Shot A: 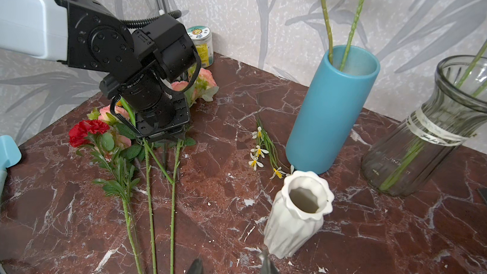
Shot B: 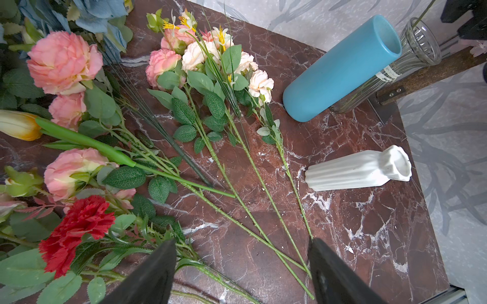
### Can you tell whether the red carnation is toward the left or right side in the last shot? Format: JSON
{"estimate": "left"}

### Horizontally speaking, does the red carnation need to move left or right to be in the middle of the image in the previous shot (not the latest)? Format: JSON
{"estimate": "right"}

